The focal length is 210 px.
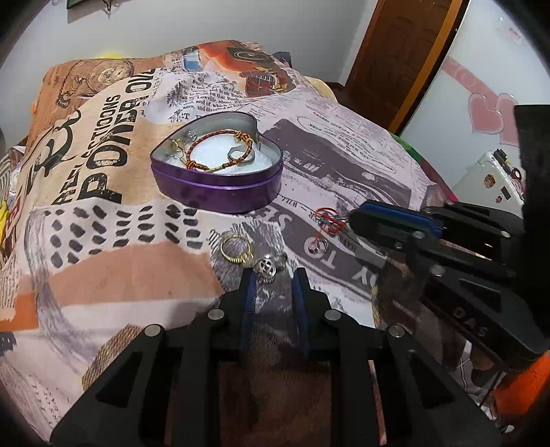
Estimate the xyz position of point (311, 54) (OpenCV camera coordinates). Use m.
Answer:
(0.315, -1.456, 1.396)

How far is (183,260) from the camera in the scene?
0.116 metres

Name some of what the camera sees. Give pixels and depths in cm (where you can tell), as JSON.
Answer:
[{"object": "gold ring", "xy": [234, 249]}, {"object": "red-gold braided bracelet", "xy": [220, 151]}, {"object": "silver ring", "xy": [272, 266]}, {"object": "wooden door", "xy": [395, 58], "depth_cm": 117.5}, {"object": "red string bracelet", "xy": [328, 222]}, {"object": "purple heart-shaped tin", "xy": [220, 187], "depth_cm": 13.3}]

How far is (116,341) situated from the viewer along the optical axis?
62 millimetres

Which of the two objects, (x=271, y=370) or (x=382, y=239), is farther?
(x=382, y=239)

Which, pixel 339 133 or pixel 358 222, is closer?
pixel 358 222

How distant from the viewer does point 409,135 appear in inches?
37.82

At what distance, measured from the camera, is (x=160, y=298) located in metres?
0.088

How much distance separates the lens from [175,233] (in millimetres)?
131

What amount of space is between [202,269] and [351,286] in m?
0.095

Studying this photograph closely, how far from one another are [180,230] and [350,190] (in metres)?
0.142

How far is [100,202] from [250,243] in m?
0.115

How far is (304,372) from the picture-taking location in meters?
0.090

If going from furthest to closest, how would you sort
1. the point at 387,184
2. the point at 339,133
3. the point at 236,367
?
1. the point at 339,133
2. the point at 387,184
3. the point at 236,367

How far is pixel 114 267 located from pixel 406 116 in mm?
1308

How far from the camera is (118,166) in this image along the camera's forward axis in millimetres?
133

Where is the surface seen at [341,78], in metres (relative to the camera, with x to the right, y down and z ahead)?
(0.690, -1.507, 1.770)

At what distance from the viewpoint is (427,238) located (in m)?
0.089
